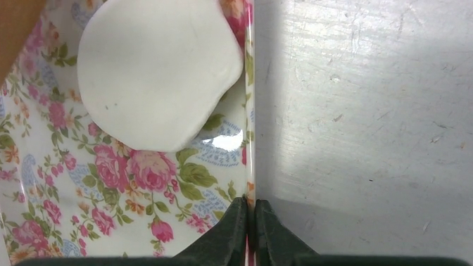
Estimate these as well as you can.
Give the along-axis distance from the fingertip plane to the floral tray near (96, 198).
About 3.1 centimetres along the axis.

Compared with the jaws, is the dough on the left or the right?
Left, that's it.

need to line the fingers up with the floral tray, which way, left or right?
Left, as far as I can tell.

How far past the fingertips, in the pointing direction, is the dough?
Something like 4.7 centimetres.

